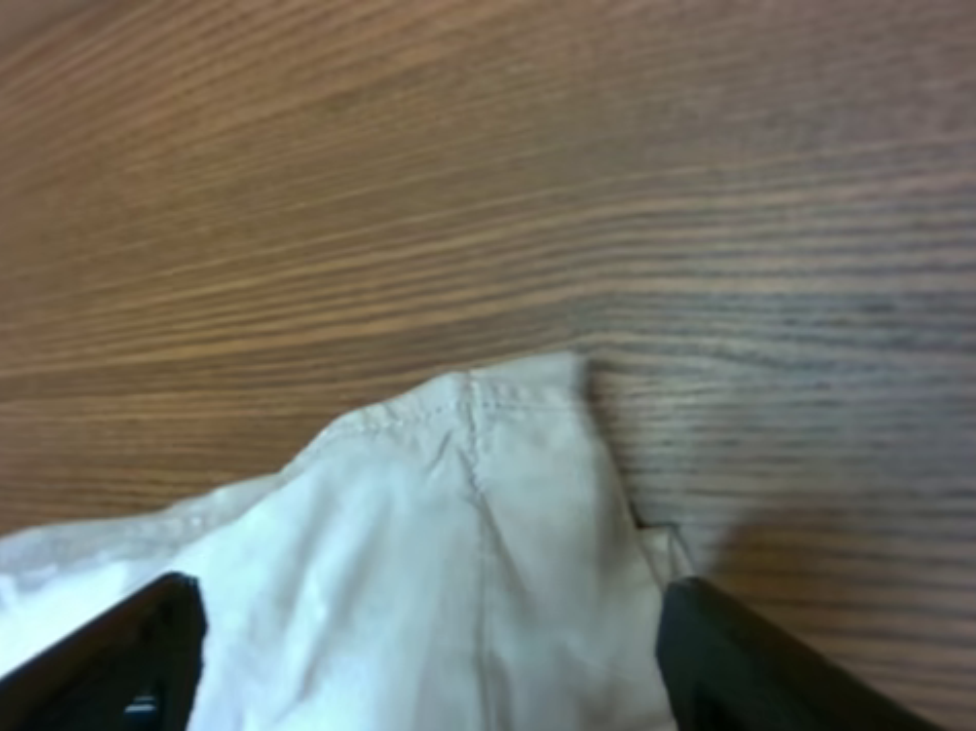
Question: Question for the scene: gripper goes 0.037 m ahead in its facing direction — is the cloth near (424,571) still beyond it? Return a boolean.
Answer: true

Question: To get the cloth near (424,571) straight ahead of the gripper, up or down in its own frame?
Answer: down

